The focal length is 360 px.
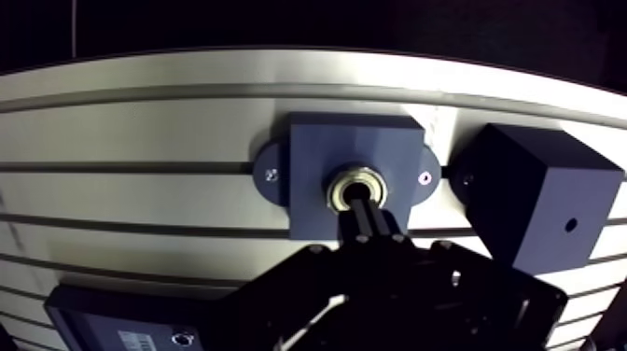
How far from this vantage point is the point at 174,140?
215 millimetres

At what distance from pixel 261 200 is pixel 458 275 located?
0.145 meters

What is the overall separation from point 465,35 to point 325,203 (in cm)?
103.0

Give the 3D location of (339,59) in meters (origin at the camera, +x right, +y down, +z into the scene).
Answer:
(0.022, -0.068, 0.195)

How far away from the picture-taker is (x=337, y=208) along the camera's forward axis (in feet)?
0.655

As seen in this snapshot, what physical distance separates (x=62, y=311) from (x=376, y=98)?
0.317 meters

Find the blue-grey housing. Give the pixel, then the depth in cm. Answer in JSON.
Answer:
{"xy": [317, 149], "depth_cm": 19.5}

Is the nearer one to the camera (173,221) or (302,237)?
(302,237)

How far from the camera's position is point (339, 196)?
0.197 metres

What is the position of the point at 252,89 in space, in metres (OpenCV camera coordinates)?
(-0.028, -0.054, 0.208)

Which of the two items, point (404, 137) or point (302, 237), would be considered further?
point (302, 237)

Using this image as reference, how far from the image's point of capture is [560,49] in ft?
3.200

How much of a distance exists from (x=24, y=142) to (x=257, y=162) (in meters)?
0.183

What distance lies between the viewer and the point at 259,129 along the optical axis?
21.4 centimetres

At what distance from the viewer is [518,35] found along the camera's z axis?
0.965 meters

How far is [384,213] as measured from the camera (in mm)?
166

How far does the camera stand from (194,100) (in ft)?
0.670
